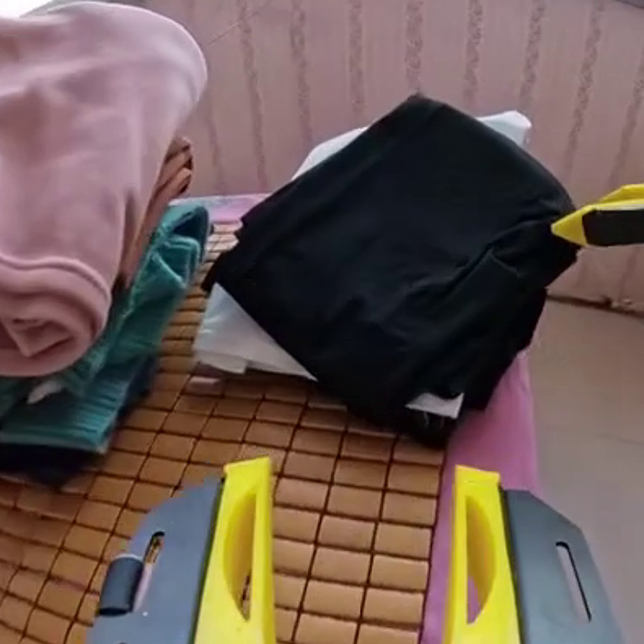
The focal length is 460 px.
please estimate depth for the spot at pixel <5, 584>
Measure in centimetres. about 34.4 cm
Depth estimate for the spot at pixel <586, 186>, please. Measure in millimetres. about 1135 mm
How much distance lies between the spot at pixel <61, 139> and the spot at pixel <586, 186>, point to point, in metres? about 1.230 m
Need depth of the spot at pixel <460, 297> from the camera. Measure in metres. about 0.409 m
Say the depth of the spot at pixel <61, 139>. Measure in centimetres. about 34.1 cm
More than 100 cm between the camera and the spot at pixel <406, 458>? no
